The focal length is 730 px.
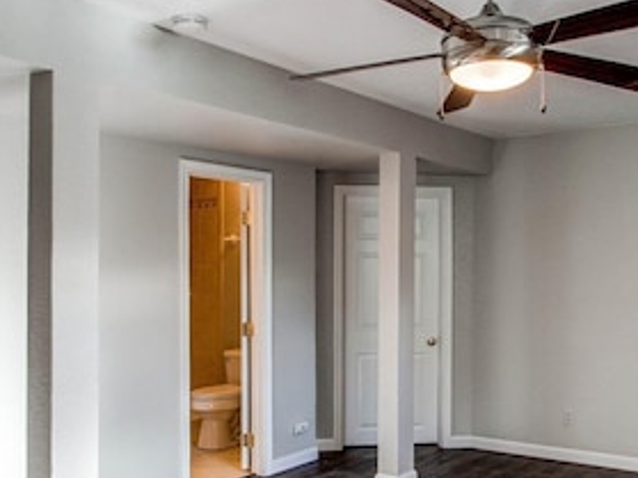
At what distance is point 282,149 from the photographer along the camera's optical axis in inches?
188

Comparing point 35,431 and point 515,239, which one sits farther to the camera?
point 515,239

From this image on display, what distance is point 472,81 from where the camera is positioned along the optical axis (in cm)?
252

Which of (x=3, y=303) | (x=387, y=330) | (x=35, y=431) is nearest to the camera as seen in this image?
(x=35, y=431)

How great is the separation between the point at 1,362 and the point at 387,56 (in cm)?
250

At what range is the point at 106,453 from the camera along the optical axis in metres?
4.24

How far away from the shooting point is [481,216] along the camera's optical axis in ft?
19.4

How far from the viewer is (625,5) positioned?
7.25 ft

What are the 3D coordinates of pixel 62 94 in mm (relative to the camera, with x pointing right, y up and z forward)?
(-987, 558, 2966)

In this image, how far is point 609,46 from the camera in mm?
3412

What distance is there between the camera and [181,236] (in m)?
4.68

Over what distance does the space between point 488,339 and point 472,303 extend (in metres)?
0.33

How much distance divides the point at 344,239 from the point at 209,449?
201cm

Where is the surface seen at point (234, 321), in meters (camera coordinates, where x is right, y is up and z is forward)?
(-0.75, -0.75, 6.69)

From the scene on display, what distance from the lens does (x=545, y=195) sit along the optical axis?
18.4ft

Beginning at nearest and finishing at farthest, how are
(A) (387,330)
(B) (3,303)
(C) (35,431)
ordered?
(C) (35,431), (B) (3,303), (A) (387,330)

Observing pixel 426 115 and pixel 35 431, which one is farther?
pixel 426 115

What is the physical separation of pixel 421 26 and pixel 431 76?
85 centimetres

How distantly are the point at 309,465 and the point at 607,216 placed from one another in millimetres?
2897

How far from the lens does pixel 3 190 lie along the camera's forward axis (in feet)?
12.6

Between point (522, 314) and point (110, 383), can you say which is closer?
point (110, 383)

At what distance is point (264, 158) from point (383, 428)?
2048mm

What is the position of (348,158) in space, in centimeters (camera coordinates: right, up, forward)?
(23, 56, 517)
